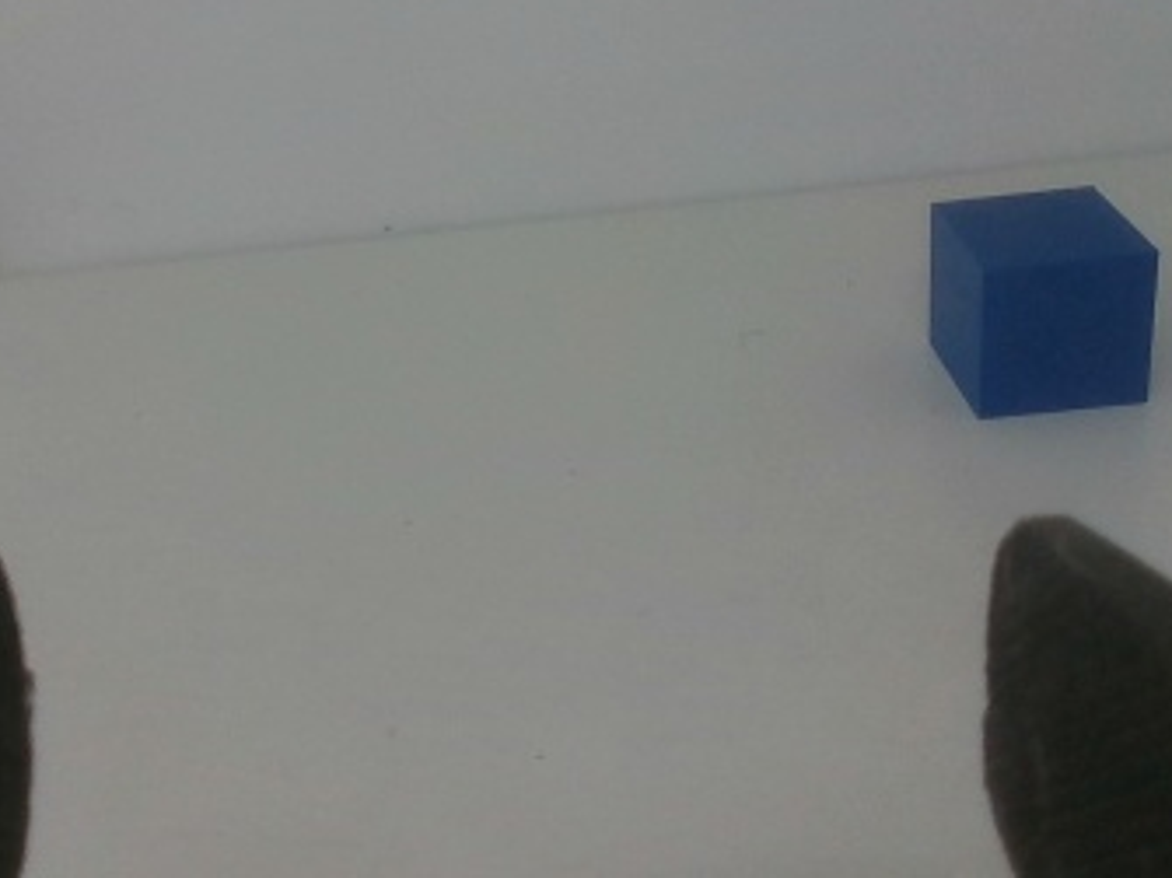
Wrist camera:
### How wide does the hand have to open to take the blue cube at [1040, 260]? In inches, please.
2.6

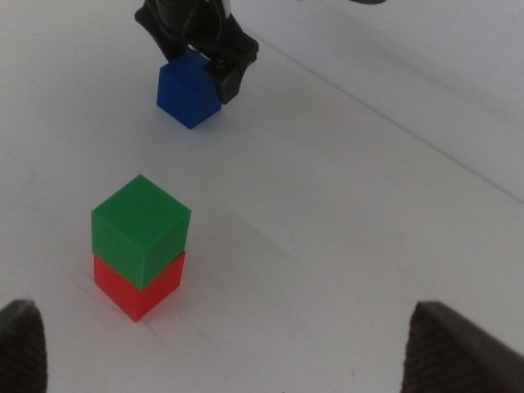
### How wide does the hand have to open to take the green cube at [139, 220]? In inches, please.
2.6

